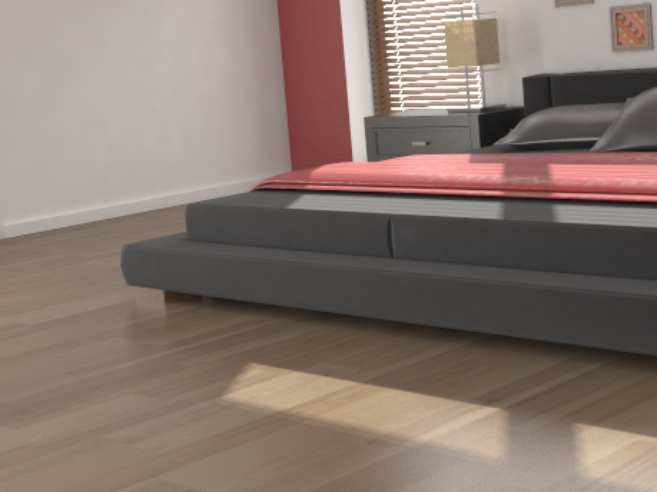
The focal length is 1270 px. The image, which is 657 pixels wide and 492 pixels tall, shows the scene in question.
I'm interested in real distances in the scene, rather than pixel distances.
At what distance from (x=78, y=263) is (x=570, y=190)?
2311mm

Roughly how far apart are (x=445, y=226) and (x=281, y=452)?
1.06 metres

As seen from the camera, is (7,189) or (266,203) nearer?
(266,203)

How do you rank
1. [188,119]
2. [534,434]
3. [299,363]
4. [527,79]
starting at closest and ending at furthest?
[534,434]
[299,363]
[527,79]
[188,119]

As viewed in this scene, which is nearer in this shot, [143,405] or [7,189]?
[143,405]

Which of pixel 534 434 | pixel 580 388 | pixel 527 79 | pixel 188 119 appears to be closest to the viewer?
pixel 534 434

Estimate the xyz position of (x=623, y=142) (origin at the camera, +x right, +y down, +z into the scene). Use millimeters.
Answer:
(1077, -380, 4638)

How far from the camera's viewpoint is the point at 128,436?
2753mm

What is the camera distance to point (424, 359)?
10.5ft

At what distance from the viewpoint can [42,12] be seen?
6.10 m

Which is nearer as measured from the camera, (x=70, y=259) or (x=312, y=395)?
(x=312, y=395)

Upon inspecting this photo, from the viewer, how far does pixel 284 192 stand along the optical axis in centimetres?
430

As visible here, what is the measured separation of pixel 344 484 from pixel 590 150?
267cm

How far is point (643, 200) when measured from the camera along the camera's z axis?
331cm

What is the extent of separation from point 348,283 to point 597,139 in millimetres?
1738

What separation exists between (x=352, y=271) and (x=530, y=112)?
249 centimetres

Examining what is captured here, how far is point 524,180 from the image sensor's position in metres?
3.69

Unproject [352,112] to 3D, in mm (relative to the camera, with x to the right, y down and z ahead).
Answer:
(134, -737, 6956)

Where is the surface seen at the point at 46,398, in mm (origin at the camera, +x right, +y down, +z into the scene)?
(-688, 370, 3119)

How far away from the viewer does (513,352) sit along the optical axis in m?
3.19

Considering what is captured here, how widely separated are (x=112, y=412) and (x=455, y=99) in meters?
4.00

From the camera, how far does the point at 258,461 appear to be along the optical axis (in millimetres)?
2525

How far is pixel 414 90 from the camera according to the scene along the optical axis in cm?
682
